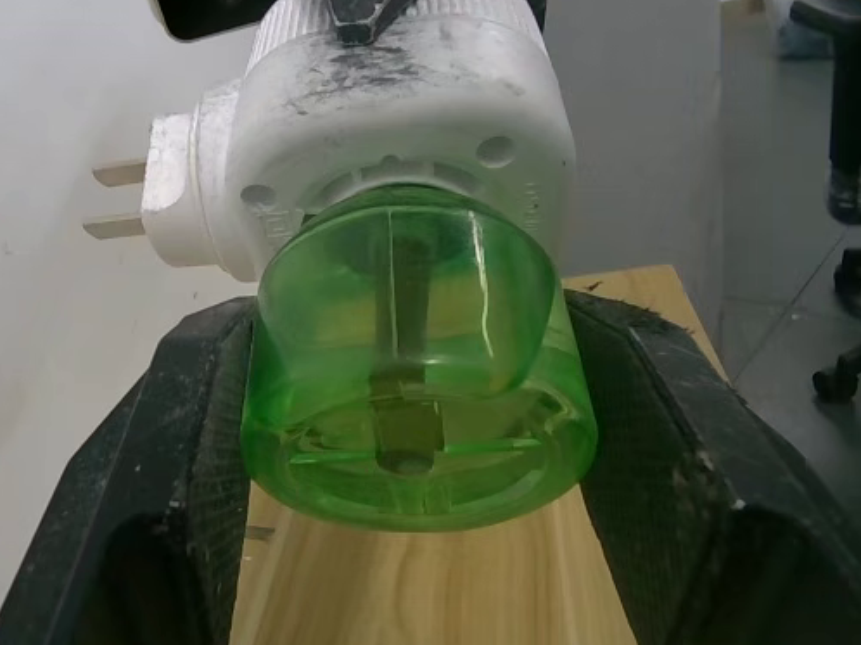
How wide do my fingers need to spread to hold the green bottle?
about 3.9 cm
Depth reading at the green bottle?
about 7.4 cm
